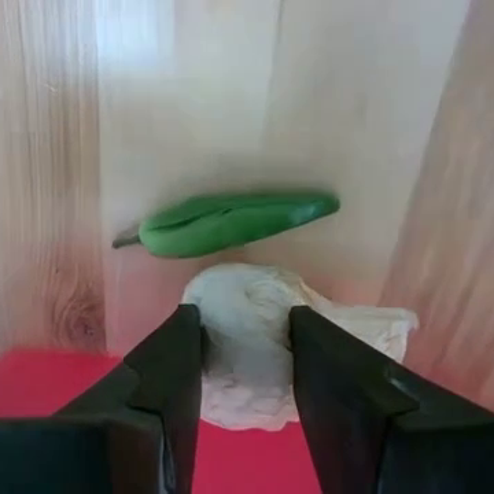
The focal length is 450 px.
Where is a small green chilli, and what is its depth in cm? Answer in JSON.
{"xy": [228, 221], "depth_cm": 11.7}
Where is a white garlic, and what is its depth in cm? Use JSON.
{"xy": [276, 336], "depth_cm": 10.3}
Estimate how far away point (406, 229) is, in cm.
12.9
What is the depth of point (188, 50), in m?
0.109
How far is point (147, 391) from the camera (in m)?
0.065
